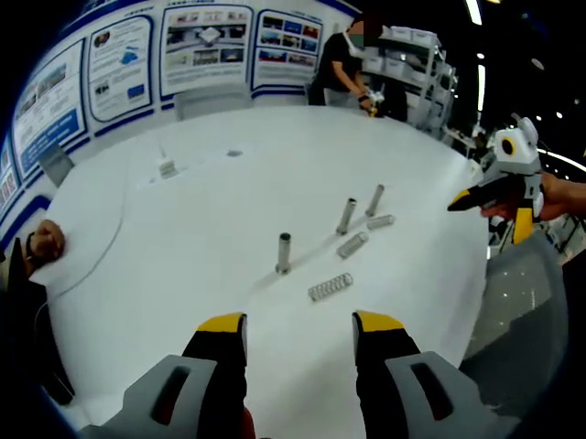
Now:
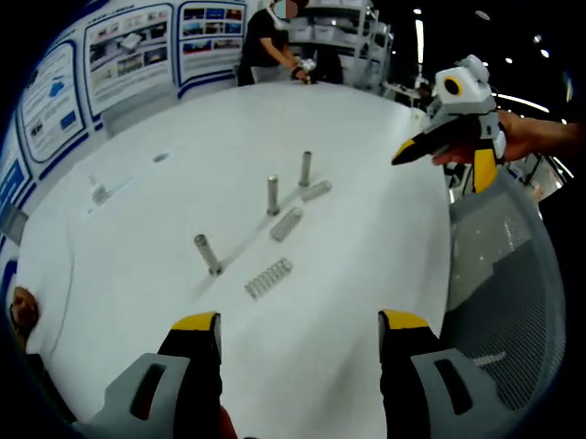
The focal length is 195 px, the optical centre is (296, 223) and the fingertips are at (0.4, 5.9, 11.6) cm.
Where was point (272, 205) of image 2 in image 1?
[343, 225]
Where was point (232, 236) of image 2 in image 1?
[300, 243]
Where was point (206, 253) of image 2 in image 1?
[284, 251]
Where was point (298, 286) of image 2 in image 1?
[353, 300]
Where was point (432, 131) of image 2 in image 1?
[485, 185]
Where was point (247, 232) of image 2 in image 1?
[315, 243]
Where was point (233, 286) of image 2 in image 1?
[296, 287]
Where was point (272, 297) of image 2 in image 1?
[330, 304]
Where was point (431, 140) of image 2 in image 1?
[483, 193]
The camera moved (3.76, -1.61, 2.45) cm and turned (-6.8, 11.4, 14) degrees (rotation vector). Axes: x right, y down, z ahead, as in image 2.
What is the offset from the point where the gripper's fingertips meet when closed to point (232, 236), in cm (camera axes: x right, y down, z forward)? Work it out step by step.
In image 1: (300, 243)
Lens distortion: too large to triangulate
Estimated depth ≈ 22.8 cm
Right of the camera ≈ -7.9 cm
Down from the camera ≈ 1.5 cm
Offset = (right, down, depth) - fingertips = (-7.9, 1.5, 22.8) - (0.4, 5.9, 11.6) = (-8.3, -4.4, 11.2) cm
If I closed now, would that point be between the fingertips? no
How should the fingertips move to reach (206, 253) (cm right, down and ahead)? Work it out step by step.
In image 1: (284, 251)
Lens distortion: too large to triangulate
Estimated depth ≈ 16.3 cm
Right of the camera ≈ -8.2 cm
Down from the camera ≈ 2.8 cm
Offset = (right, down, depth) - fingertips = (-8.2, 2.8, 16.3) - (0.4, 5.9, 11.6) = (-8.6, -3.1, 4.7) cm
If I closed now, would that point be between the fingertips? no
